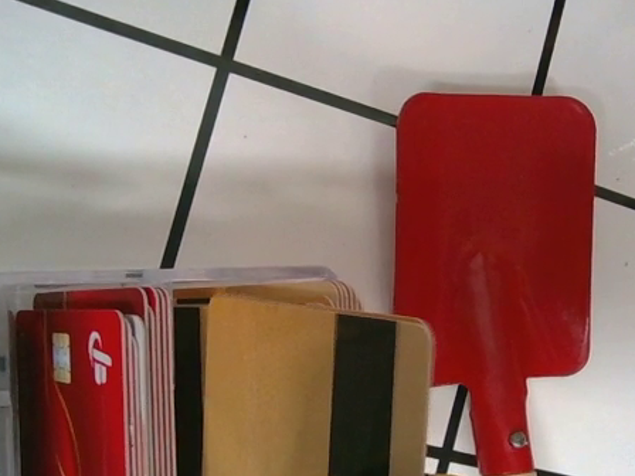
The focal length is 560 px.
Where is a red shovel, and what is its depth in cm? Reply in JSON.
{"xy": [493, 223], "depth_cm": 17.4}
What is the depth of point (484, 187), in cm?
17.2
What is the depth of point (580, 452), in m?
0.194
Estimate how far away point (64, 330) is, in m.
0.120
